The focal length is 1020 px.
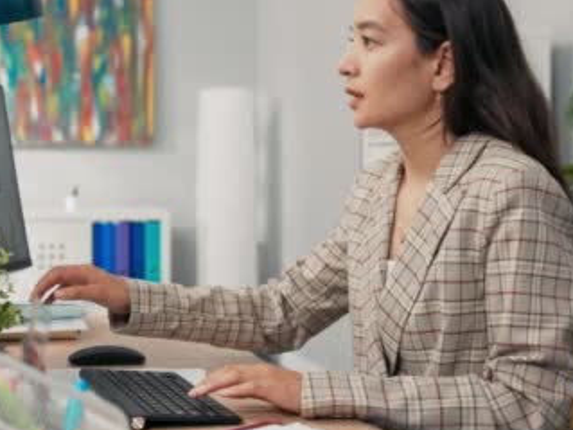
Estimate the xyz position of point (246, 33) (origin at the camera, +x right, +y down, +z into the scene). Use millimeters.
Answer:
(-191, -877, 4939)

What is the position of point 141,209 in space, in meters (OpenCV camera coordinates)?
(-0.65, -0.02, 4.52)

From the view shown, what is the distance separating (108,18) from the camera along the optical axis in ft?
15.4

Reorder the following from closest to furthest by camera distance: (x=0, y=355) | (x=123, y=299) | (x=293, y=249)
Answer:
(x=0, y=355) < (x=123, y=299) < (x=293, y=249)

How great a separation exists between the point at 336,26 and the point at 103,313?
231 centimetres

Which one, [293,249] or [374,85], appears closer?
[374,85]

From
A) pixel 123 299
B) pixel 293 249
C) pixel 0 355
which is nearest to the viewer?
pixel 0 355

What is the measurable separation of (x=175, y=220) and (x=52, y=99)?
2.68 ft

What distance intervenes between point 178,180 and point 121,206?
0.31 metres

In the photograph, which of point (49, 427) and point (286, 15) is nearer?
point (49, 427)

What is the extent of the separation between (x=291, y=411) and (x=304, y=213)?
3272 mm

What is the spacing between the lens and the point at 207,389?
3.55 feet

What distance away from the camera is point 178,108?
486 centimetres

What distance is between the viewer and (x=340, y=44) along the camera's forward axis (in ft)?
12.9

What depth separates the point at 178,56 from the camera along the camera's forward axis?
15.9 feet

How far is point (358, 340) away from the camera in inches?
55.7

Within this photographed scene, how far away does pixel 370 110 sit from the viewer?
4.64ft

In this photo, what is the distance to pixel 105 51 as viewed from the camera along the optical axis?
4.68 m

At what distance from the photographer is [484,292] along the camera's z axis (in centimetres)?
126

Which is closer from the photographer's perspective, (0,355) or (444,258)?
(0,355)

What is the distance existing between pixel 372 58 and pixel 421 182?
184 mm

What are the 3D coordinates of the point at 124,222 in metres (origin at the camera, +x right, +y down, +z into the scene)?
(-0.69, 0.03, 4.36)

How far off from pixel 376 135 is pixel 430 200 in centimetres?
211
